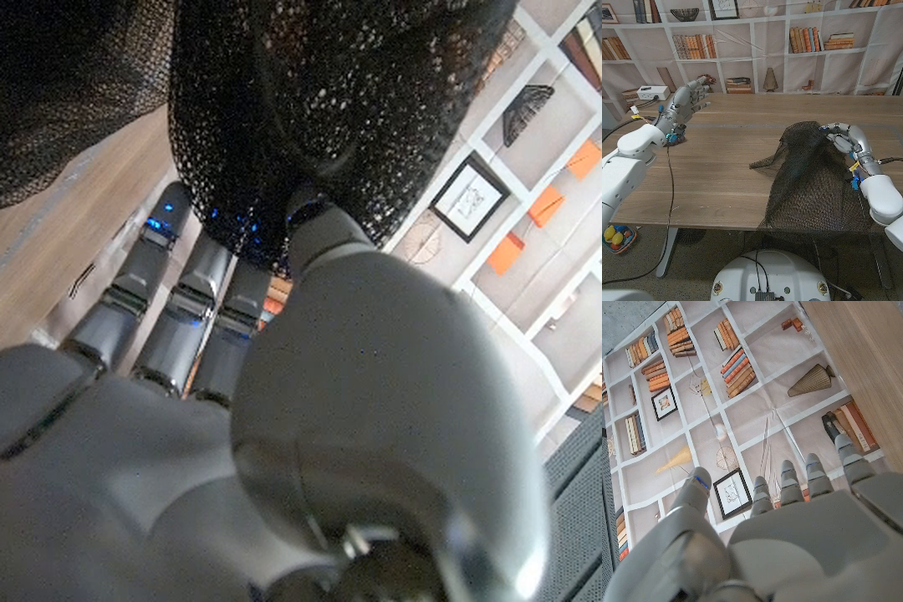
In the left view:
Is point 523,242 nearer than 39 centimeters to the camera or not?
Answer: No.
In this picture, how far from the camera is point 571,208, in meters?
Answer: That's 0.750 meters.
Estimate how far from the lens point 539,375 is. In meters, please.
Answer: Somewhere near 0.774 meters.
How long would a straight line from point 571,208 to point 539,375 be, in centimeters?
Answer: That's roughly 27.5 centimeters.
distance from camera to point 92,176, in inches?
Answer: Roughly 13.6 inches.
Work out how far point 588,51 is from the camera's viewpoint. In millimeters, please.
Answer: Somewhere near 732 millimeters.
